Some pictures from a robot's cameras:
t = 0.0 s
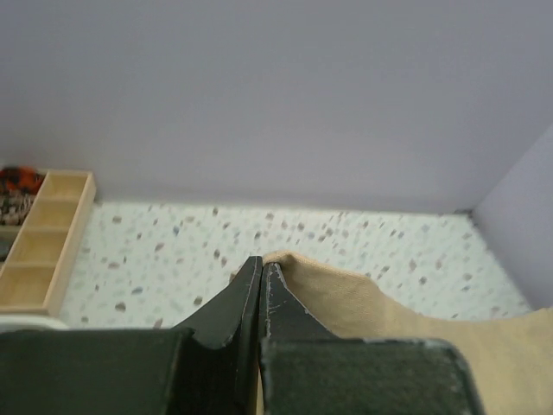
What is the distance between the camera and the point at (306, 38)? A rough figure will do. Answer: 58 centimeters
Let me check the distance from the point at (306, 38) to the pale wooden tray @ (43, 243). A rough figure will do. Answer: 58 centimeters
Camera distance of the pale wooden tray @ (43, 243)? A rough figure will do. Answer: 59 centimeters
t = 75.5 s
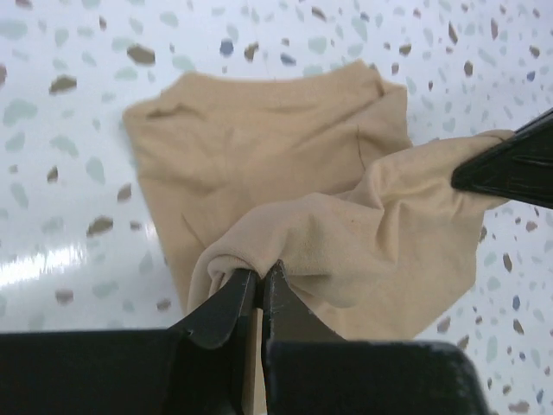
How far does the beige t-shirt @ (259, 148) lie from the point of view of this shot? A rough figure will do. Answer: 29 centimeters
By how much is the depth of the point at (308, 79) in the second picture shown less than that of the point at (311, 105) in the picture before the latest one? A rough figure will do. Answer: 36 centimeters
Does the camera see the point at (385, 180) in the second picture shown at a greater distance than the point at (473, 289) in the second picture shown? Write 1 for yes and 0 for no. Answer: 0
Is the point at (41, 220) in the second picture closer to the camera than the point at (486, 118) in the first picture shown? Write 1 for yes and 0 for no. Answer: 1
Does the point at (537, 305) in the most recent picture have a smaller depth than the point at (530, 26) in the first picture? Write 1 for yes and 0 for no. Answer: 1
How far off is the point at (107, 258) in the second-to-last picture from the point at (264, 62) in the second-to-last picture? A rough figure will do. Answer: 47 centimeters
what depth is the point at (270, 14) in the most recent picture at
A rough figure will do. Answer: 31 centimeters
